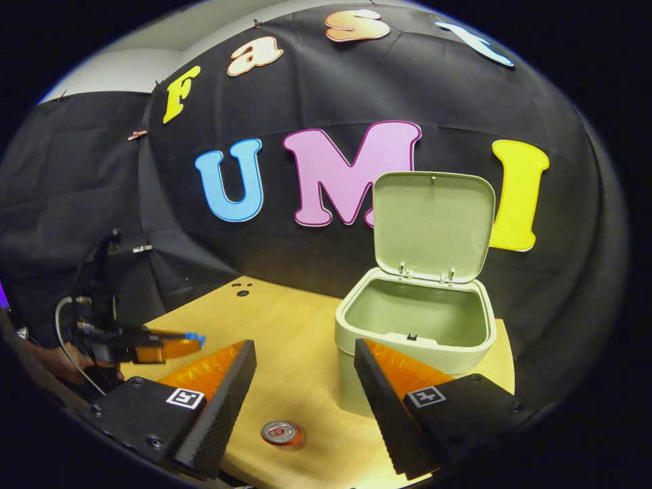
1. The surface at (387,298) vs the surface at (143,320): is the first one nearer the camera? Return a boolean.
true
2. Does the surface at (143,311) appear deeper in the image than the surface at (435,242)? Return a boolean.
true
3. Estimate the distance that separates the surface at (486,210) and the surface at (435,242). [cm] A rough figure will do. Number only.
10
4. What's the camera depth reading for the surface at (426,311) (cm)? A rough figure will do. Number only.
38
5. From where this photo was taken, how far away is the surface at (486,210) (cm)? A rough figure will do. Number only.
25
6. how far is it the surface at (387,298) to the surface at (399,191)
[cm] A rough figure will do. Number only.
23
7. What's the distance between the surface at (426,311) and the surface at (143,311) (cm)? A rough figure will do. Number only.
108
